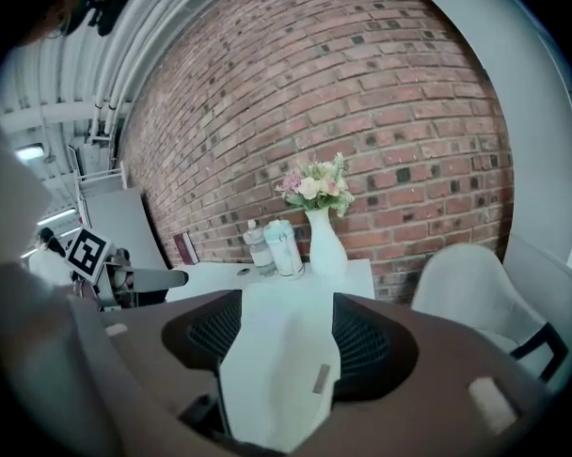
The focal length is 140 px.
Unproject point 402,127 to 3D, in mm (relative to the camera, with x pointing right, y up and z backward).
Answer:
(317, 272, -268)

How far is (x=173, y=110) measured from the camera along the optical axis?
0.545 m

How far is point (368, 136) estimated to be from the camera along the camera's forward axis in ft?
1.039

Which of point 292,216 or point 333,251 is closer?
point 333,251

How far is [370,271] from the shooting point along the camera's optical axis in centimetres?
34.7

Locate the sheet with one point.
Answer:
[278,362]

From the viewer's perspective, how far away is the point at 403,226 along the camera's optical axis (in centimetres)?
35.7

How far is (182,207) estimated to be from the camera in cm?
75.2

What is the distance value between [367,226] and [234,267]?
0.582 metres

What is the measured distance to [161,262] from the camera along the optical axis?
3.332 ft

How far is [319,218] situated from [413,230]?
1.019 ft

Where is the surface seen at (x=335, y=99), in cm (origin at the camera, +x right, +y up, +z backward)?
(14.3, 37.1, -30.8)

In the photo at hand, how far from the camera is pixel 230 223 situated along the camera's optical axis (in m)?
0.627

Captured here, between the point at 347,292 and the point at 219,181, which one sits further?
the point at 219,181

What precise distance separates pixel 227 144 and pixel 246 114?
0.466 feet

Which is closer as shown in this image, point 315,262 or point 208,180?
point 315,262

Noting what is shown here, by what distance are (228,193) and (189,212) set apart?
0.360m

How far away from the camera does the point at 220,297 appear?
0.073m
